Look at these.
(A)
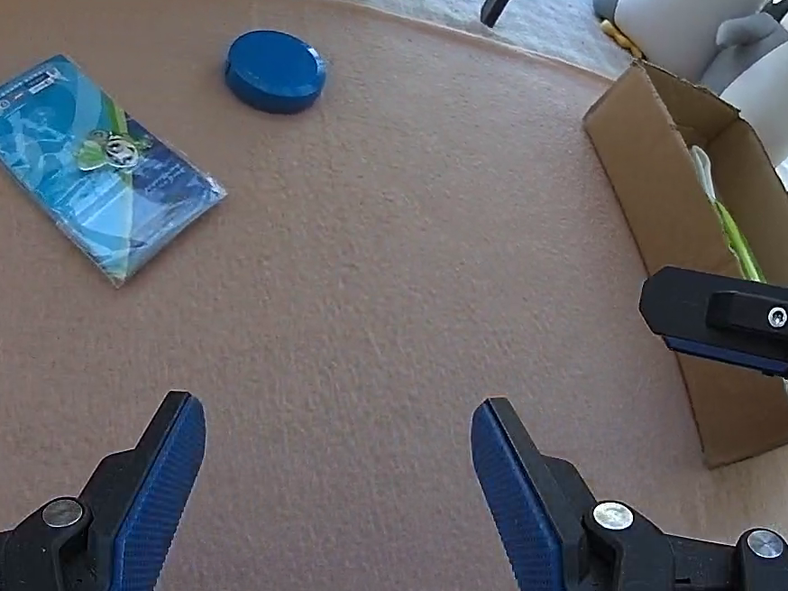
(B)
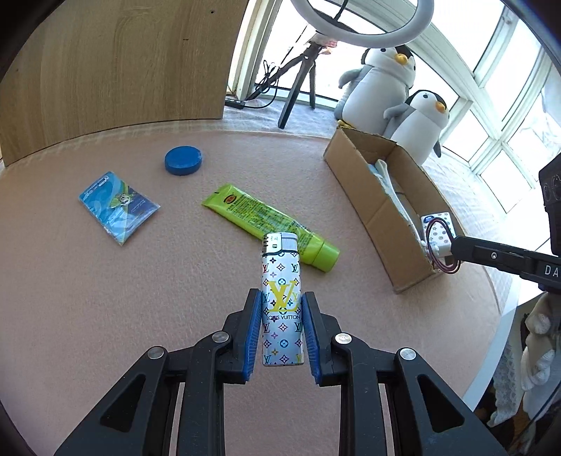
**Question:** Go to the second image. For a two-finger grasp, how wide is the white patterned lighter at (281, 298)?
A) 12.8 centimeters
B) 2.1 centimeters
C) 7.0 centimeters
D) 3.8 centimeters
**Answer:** B

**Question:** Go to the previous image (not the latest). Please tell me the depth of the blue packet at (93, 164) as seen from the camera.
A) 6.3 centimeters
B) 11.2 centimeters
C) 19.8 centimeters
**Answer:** C

